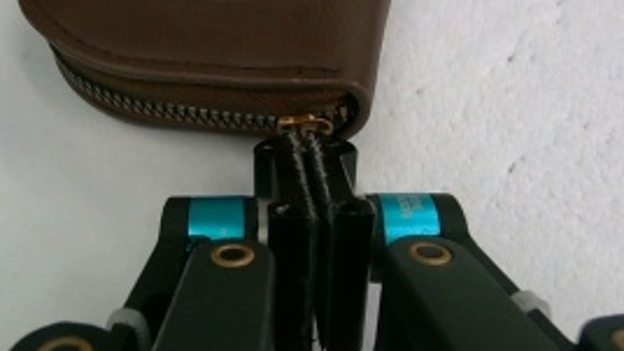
Along the viewing direction, how far away is the point at [583, 301]? Use inches.
The image puts the point at [583, 301] at a depth of 4.3 inches.

What is the direct line distance between the point at [112, 224] and the point at [152, 108]? Use inches.
As the crow flies, the point at [112, 224] to the point at [152, 108] is 1.1 inches.

How far away from the viewer does the point at [112, 224] sit? Use inches.
The camera sees the point at [112, 224] at a depth of 4.2 inches.

Depth to the point at [101, 180], please. Use inches.
The distance from the camera to the point at [101, 180] is 4.4 inches.

